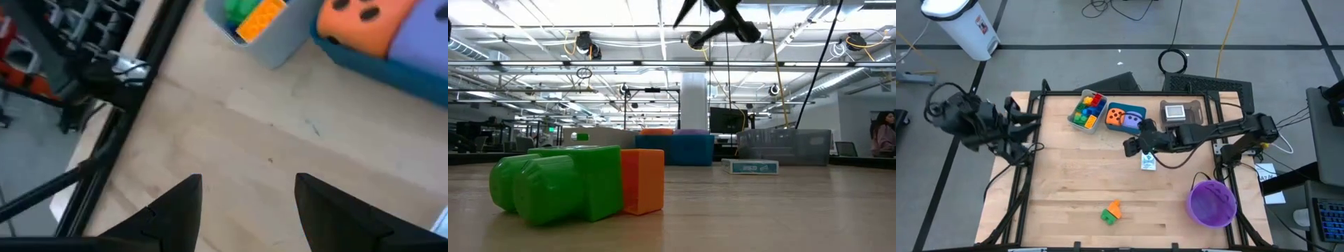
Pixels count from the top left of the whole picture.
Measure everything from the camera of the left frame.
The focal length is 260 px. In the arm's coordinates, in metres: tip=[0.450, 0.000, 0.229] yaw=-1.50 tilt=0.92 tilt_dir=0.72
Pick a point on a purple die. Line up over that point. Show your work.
Purple die: at (441, 25)
Where the gripper would land: (362, 209)
Error right in the picture ~ 0.094 m
Error up in the picture ~ 0.133 m
Picture right, in the arm's axes = (cos(yaw), sin(yaw)) = (cos(-1.50), sin(-1.50)) = (0.071, -0.997)
Picture up, in the arm's axes = (-sin(yaw), cos(yaw)) = (0.997, 0.071)
Move = error right * picture right + error up * picture up = 0.094 * (0.071, -0.997) + 0.133 * (0.997, 0.071) = (0.139, -0.084) m
Goal = tip + move = (0.450, 0.000) + (0.139, -0.084) = (0.589, -0.084) m
Length of the move = sqrt(0.139**2 + (-0.084)**2) = 0.162 m
Lined up before the move (within 0.02 m)? 0.162 >= 0.02, so no
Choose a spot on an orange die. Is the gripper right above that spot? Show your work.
Orange die: at (369, 16)
Where the gripper would land: (362, 209)
Error right in the picture ~ 0.050 m
Error up in the picture ~ 0.165 m
Picture right, in the arm's axes = (cos(yaw), sin(yaw)) = (cos(-1.50), sin(-1.50)) = (0.071, -0.997)
Picture up, in the arm's axes = (-sin(yaw), cos(yaw)) = (0.997, 0.071)
Move = error right * picture right + error up * picture up = 0.050 * (0.071, -0.997) + 0.165 * (0.997, 0.071) = (0.168, -0.038) m
Goal = tip + move = (0.450, 0.000) + (0.168, -0.038) = (0.618, -0.038) m
Length of the move = sqrt(0.168**2 + (-0.038)**2) = 0.172 m
Lined up (within 0.02 m)? 0.172 >= 0.02, so no
